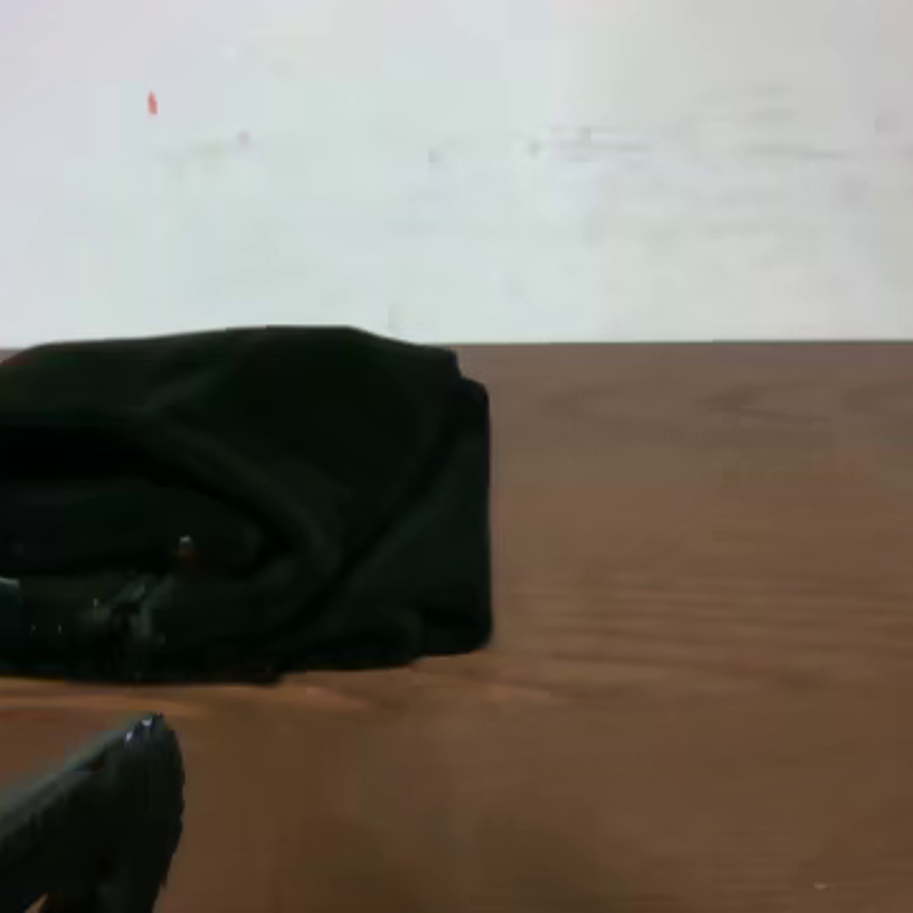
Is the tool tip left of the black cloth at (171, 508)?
No.
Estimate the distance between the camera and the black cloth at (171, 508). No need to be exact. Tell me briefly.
Maybe 33 cm.
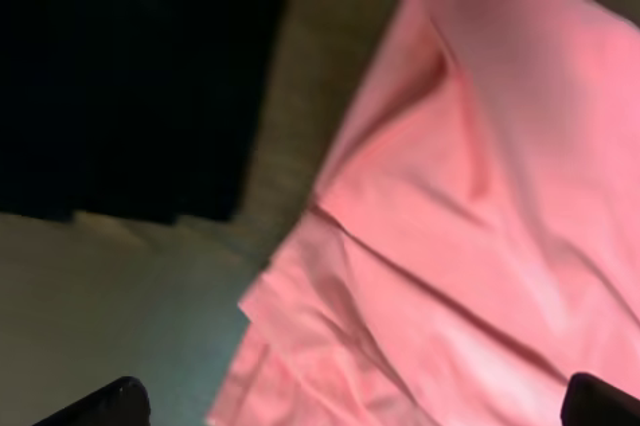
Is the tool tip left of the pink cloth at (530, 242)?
Yes.
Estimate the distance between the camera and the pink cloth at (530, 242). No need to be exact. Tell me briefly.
Maybe 25 cm.
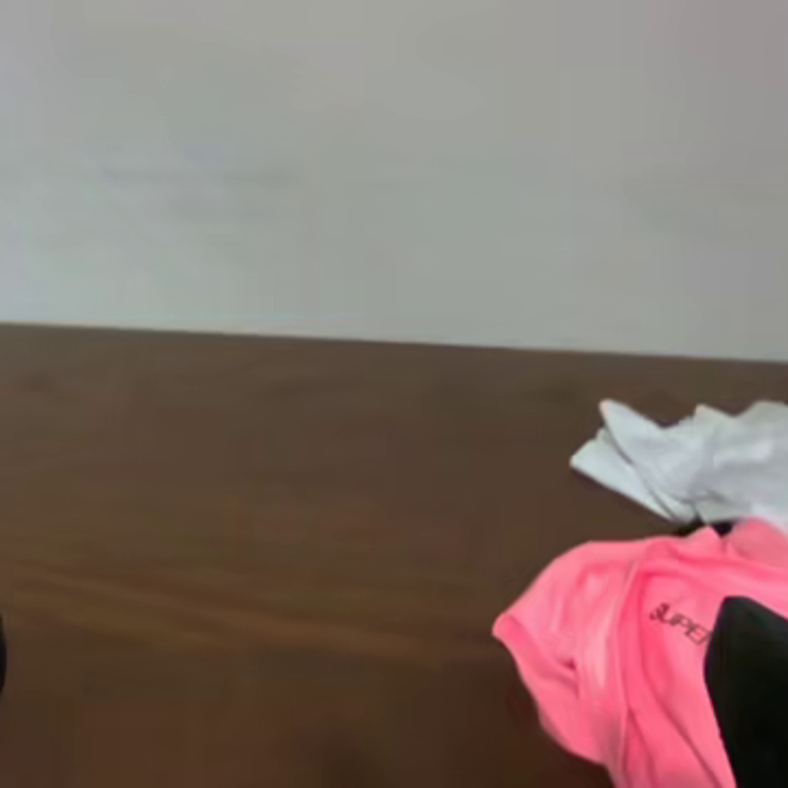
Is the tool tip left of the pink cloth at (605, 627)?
Yes.
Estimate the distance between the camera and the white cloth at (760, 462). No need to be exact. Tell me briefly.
Maybe 40 cm.
